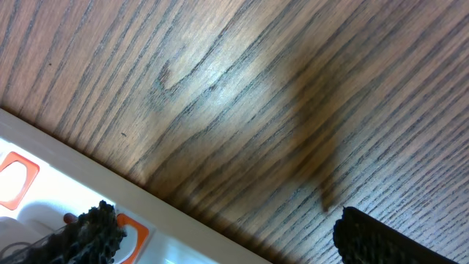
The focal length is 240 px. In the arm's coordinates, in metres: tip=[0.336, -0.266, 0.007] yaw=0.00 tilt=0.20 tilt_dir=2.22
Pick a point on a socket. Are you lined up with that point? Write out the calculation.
Socket: pixel (51, 166)
Where the gripper would land: (237, 192)
Offset right in the picture: about -0.080 m
Offset up in the picture: about 0.016 m
Picture right, in the arm's axes = (cos(yaw), sin(yaw)) = (cos(0.00), sin(0.00)) = (1.000, 0.000)
Picture up, in the arm's axes = (-sin(yaw), cos(yaw)) = (0.000, 1.000)
Move = offset right * picture right + offset up * picture up = -0.080 * (1.000, 0.000) + 0.016 * (0.000, 1.000) = (-0.080, 0.016) m
Target = tip + move = (0.336, -0.266) + (-0.080, 0.016) = (0.256, -0.250) m
Length of the move = sqrt((-0.080)^2 + 0.016^2) = 0.082 m
Lined up (within 0.02 m)? 0.082 >= 0.02, so no
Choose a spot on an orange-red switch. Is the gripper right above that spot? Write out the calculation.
Orange-red switch: pixel (135, 231)
Where the gripper would land: (237, 192)
Offset right in the picture: about -0.041 m
Offset up in the picture: about -0.010 m
Picture right, in the arm's axes = (cos(yaw), sin(yaw)) = (cos(0.00), sin(0.00)) = (1.000, 0.000)
Picture up, in the arm's axes = (-sin(yaw), cos(yaw)) = (0.000, 1.000)
Move = offset right * picture right + offset up * picture up = -0.041 * (1.000, 0.000) + (-0.010) * (0.000, 1.000) = (-0.041, -0.010) m
Target = tip + move = (0.336, -0.266) + (-0.041, -0.010) = (0.295, -0.276) m
Length of the move = sqrt((-0.041)^2 + (-0.010)^2) = 0.042 m
Lined up (within 0.02 m)? 0.042 >= 0.02, so no
